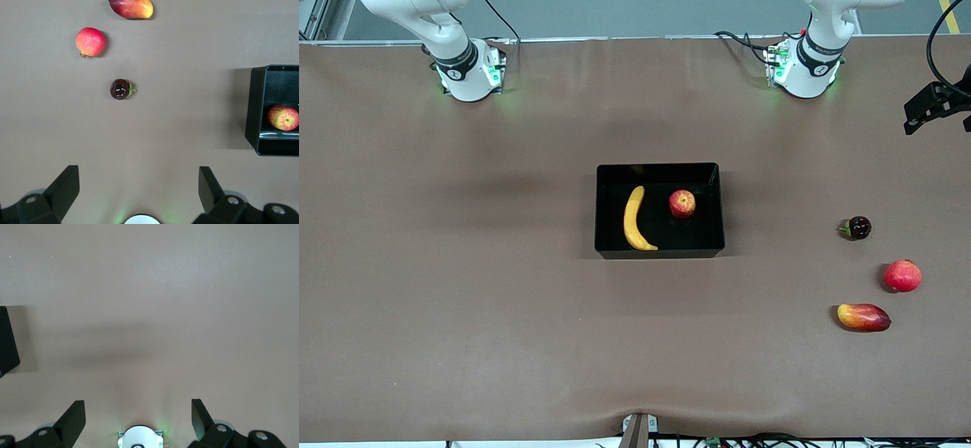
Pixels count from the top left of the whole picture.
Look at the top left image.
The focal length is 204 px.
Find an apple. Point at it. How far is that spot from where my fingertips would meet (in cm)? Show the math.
Where the fingertips would meet: at (138, 177), depth ≈ 16.4 cm
Apple: at (284, 118), depth ≈ 55.9 cm
Ahead = object depth − fingertip depth = 55.9 − 16.4 = 39.5 cm
Right of the fingertips ≈ 37.7 cm
Down from the fingertips ≈ -1.3 cm
Total distance = √(ahead² + right² + down²) = √(39.5² + 37.7² + (-1.3)²) = 54.6 cm
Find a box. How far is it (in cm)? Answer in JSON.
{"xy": [252, 108], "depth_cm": 58.1}
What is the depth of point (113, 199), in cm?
70.1
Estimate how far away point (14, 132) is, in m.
0.68
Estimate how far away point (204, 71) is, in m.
0.61
